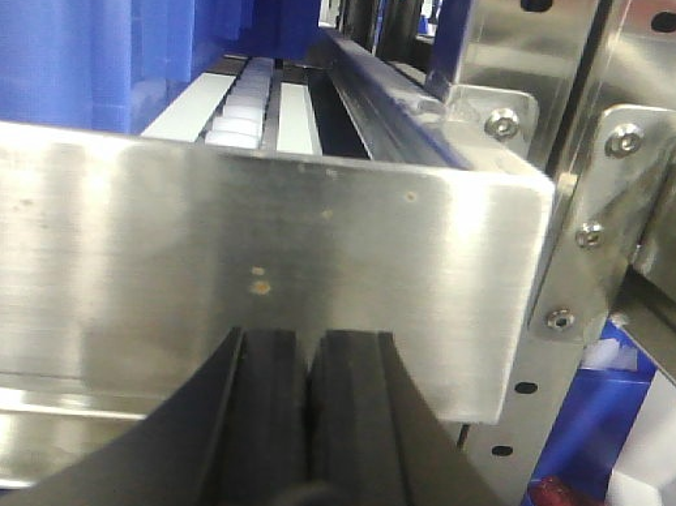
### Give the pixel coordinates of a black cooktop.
I don't see any black cooktop in this image.

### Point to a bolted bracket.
(599, 211)

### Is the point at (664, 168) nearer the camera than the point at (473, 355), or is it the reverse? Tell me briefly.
That's the point at (473, 355).

